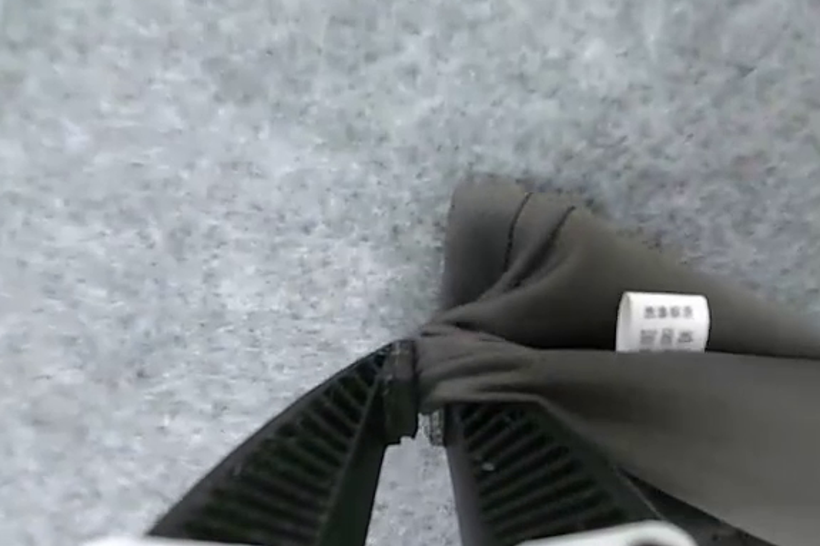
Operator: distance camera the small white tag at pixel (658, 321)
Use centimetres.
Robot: 11.1 centimetres
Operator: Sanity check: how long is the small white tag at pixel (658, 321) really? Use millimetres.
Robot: 16 millimetres
